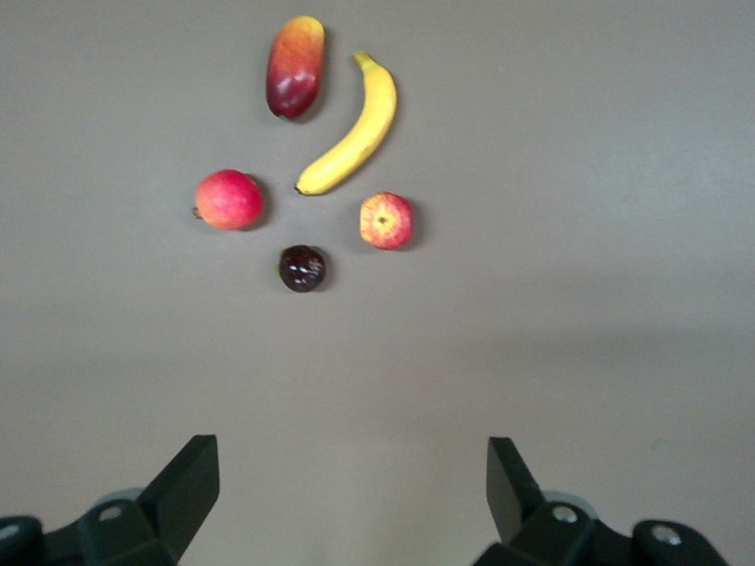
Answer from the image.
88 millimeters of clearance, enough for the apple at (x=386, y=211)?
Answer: yes
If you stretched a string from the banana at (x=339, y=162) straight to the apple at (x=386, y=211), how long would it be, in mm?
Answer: 90 millimeters
